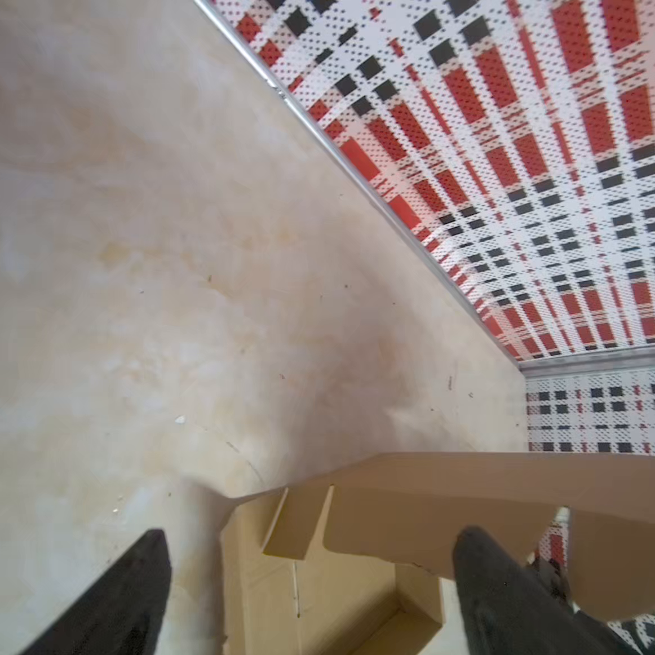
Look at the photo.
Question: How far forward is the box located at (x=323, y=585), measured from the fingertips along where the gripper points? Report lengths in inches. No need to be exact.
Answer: about 6 inches

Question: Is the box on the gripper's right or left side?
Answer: right

